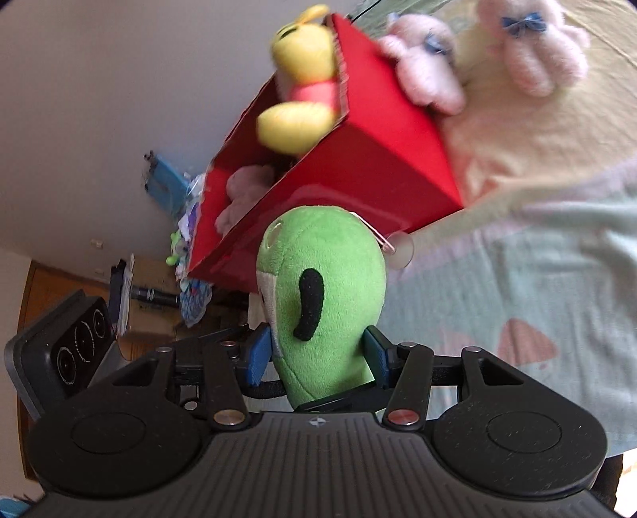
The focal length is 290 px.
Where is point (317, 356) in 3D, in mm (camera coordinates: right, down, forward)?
(0, 42, 122)

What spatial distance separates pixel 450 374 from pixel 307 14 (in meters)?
0.259

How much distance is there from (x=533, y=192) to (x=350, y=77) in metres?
0.146

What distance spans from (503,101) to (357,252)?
201mm

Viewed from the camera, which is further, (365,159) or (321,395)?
(365,159)

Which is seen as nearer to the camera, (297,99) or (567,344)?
(567,344)

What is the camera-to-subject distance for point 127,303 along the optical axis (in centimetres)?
109.3

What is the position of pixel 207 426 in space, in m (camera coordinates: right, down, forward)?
(-0.024, 0.037, 0.055)

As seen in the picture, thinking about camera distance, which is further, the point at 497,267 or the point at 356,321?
the point at 497,267

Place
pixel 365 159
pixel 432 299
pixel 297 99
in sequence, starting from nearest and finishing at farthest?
1. pixel 365 159
2. pixel 297 99
3. pixel 432 299

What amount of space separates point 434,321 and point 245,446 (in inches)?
7.52

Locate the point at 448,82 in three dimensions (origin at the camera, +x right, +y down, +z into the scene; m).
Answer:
(0.113, -0.153, 0.208)

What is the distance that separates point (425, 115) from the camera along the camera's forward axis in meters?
0.237

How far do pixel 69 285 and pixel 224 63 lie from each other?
7.943 feet

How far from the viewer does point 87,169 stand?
89.1 cm

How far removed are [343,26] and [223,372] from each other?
0.278 m

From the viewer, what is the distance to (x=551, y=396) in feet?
0.171

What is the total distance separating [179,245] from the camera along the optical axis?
3.283 feet

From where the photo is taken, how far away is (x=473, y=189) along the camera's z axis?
8.11 inches

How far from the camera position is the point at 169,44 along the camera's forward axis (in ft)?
1.738

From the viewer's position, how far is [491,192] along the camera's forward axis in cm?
19.2

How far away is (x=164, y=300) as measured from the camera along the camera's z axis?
3.359 feet

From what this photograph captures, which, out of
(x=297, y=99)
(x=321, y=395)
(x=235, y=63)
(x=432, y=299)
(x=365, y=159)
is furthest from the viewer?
(x=235, y=63)
